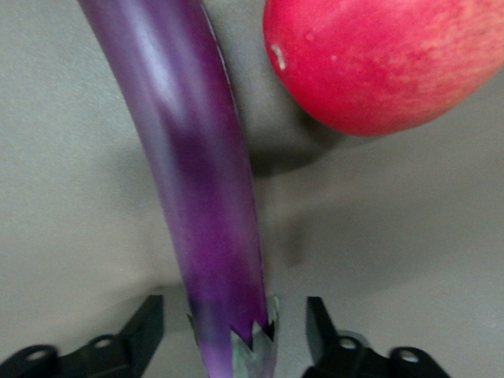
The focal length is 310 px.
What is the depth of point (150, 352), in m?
0.138
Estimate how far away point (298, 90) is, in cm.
10.1
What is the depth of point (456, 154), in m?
0.158
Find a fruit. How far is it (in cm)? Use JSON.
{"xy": [386, 55], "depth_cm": 7.9}
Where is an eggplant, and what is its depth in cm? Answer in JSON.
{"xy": [197, 173], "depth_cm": 11.3}
